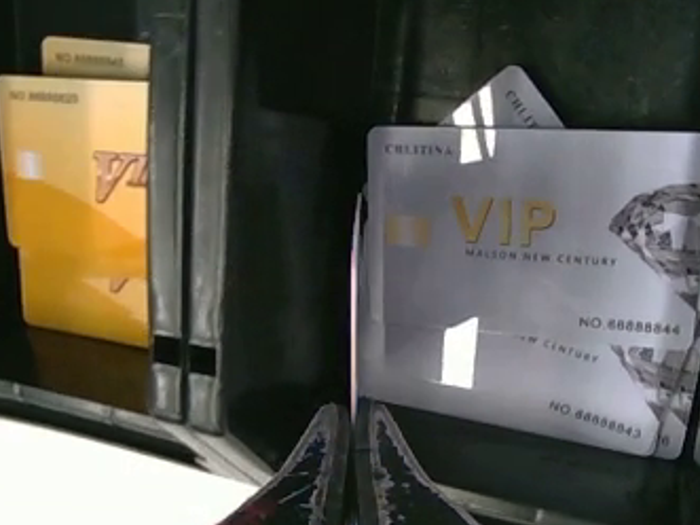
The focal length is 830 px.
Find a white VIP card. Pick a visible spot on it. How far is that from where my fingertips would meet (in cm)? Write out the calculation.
Where the fingertips would meet: pixel (355, 422), depth ≈ 14.9 cm
White VIP card: pixel (510, 229), depth ≈ 21.3 cm
Ahead = object depth − fingertip depth = 21.3 − 14.9 = 6.4 cm
Right of the fingertips ≈ 3.8 cm
Down from the fingertips ≈ -4.1 cm
Straight-line distance = √(ahead² + right² + down²) = √(6.4² + 3.8² + (-4.1)²) = 8.5 cm
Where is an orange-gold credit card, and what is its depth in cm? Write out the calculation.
Location: (72, 134)
Edge pixels: (72, 79), (72, 257)
Size in the image = 257 − 79 = 178 px
Actual size ≈ 5.5 cm
Depth = focal length × actual size ÷ size in the image = 830 × 5.5 ÷ 178 = 25.6 cm
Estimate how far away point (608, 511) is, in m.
0.199
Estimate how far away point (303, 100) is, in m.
0.190
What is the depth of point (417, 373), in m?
0.231
